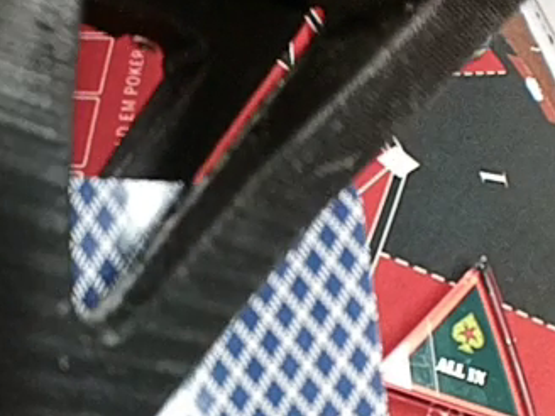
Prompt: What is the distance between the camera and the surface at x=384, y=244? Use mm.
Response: Around 208 millimetres

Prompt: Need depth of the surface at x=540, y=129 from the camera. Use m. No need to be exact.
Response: Around 0.26 metres

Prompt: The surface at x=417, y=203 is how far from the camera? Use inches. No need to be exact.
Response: Around 9 inches

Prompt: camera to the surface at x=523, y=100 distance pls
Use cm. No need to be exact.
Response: Around 27 centimetres

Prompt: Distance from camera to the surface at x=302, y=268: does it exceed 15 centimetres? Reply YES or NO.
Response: NO

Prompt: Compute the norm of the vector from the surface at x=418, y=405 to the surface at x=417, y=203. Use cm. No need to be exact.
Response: Around 8 centimetres

